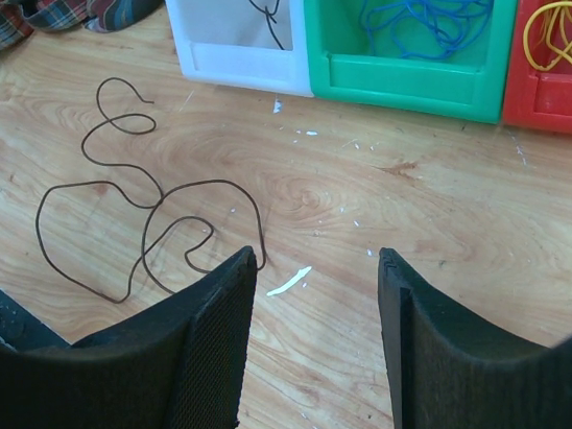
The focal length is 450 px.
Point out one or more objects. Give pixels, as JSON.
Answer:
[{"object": "loose cable", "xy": [159, 205]}]

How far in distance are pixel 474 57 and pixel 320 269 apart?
169mm

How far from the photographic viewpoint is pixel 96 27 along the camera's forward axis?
49.2 cm

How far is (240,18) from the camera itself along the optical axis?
37.9 centimetres

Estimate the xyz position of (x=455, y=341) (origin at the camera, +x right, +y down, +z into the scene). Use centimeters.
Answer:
(2.8, 2.1, 7.1)

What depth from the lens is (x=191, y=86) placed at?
39.8 centimetres

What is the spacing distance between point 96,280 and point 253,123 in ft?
0.568

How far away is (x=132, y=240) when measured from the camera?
0.365 metres

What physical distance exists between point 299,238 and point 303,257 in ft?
0.045

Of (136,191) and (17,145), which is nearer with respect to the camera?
(136,191)

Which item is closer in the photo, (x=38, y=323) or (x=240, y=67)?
(x=240, y=67)

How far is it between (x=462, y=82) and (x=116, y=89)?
1.109 ft

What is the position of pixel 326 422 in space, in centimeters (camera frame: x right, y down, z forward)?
(2.3, 11.4, 24.8)

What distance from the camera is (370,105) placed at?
30.5 centimetres

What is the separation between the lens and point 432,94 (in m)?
0.244

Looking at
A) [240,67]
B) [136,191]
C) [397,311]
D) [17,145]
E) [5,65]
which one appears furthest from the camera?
[5,65]

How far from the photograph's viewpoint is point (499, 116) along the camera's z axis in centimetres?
22.8

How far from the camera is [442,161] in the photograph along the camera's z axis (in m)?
0.267
